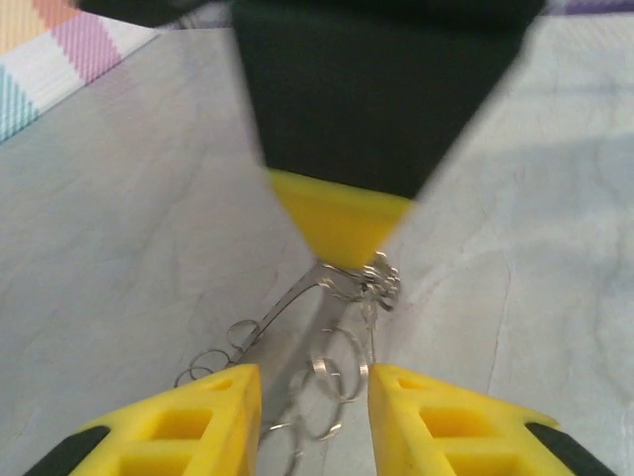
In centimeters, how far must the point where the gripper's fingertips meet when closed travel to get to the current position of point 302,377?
13.2

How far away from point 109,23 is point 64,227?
451mm

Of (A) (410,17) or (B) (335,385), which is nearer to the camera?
(A) (410,17)

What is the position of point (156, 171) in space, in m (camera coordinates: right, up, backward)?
(-0.157, 0.069, -0.391)

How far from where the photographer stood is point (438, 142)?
0.07m

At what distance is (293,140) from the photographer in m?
0.08

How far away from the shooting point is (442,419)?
73 mm

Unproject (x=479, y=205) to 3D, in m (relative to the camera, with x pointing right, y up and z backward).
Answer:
(0.122, 0.024, -0.280)

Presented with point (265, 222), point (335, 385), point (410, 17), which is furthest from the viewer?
point (265, 222)

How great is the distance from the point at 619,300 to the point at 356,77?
0.738ft

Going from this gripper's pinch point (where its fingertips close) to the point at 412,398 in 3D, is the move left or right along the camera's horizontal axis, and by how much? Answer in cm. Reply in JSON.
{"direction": "right", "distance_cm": 1.8}

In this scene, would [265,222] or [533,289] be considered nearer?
[533,289]

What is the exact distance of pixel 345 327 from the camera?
0.23m

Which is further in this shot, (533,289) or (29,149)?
(29,149)

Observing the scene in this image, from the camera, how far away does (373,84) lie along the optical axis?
7.1 cm

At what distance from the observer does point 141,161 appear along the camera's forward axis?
1.346ft

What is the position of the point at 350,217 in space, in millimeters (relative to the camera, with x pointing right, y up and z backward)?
(9, 5, -88)

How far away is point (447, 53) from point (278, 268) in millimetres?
223

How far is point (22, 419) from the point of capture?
0.23 meters

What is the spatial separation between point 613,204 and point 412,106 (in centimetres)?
26.2

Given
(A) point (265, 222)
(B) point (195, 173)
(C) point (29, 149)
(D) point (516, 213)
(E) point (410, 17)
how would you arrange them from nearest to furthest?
(E) point (410, 17)
(D) point (516, 213)
(A) point (265, 222)
(B) point (195, 173)
(C) point (29, 149)

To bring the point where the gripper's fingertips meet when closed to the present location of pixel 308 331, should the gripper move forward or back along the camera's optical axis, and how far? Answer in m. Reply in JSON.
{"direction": "forward", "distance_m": 0.143}

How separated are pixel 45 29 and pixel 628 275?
0.72m

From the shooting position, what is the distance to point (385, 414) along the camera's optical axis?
0.07 metres

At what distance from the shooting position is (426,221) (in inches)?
11.00

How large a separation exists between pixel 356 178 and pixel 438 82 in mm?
24

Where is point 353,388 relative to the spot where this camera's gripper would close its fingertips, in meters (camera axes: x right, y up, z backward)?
(0.022, -0.045, -0.115)
